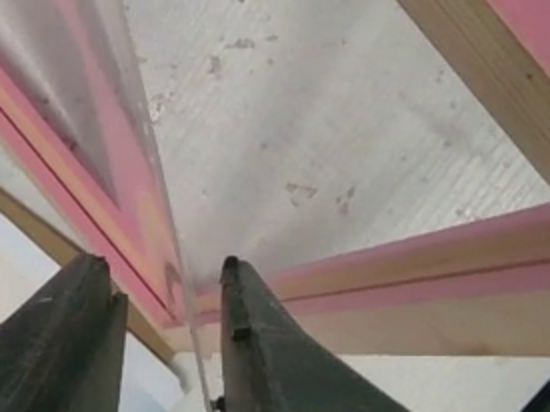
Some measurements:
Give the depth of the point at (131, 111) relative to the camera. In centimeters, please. 43.0cm
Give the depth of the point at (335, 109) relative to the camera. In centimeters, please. 40.4cm
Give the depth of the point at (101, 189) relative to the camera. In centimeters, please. 43.1cm
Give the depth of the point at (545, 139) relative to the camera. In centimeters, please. 12.1cm
